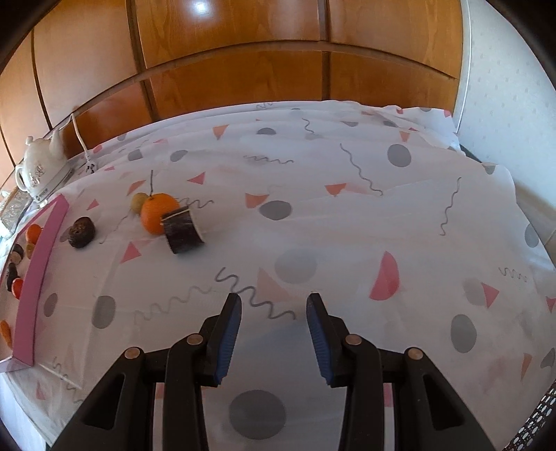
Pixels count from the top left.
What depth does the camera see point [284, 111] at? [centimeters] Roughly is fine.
35 centimeters
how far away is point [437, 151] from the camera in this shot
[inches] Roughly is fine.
8 inches
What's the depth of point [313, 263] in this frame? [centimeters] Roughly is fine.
15 centimeters
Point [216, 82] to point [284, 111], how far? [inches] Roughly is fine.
6 inches
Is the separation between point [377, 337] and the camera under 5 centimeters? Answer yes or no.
no
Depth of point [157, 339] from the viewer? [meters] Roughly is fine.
0.12 meters
